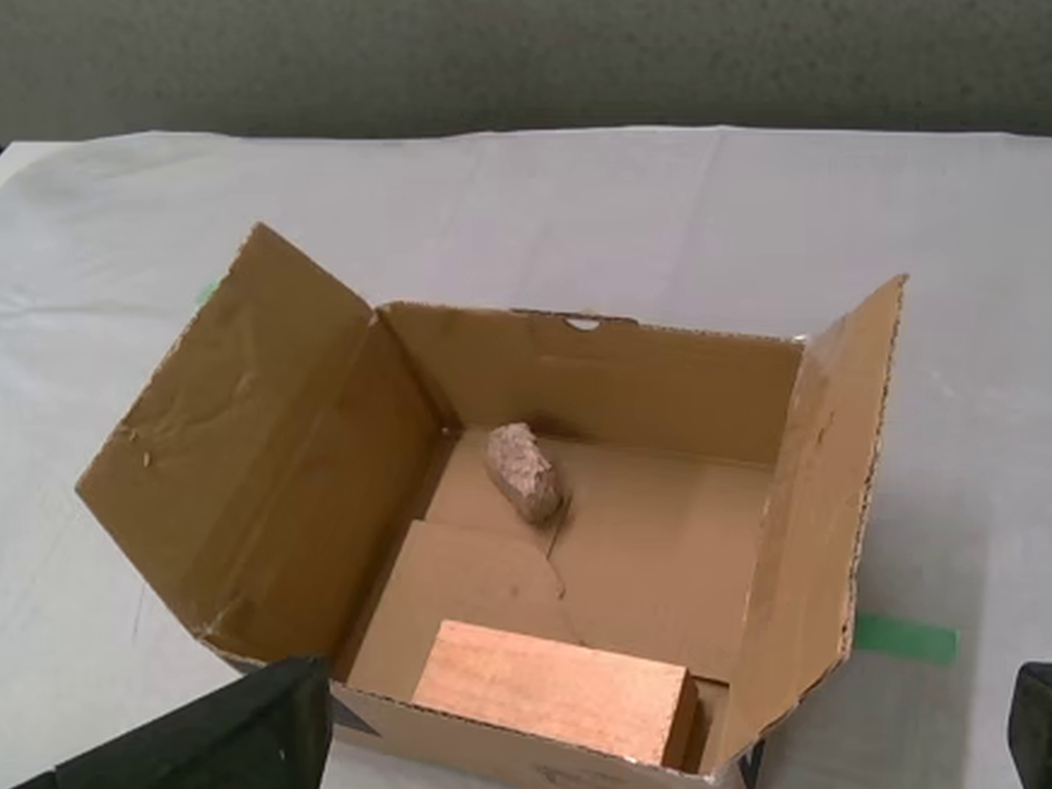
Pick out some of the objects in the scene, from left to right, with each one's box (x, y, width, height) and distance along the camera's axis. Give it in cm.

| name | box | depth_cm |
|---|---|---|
| wooden block | [414, 621, 284, 146] | 40.1 |
| brown rock | [486, 423, 77, 101] | 48.2 |
| green tape piece | [855, 613, 103, 51] | 43.3 |

